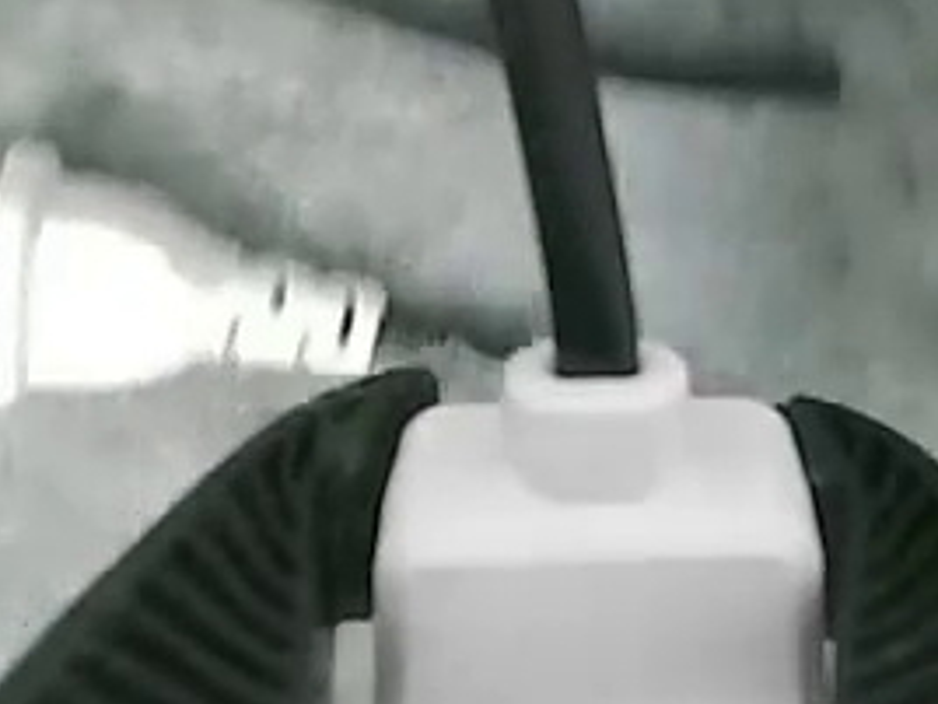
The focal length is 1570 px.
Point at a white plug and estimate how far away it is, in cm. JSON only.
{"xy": [110, 292], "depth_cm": 15.3}
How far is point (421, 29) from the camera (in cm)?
15.4
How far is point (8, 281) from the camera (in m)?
0.150
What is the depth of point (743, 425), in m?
0.117
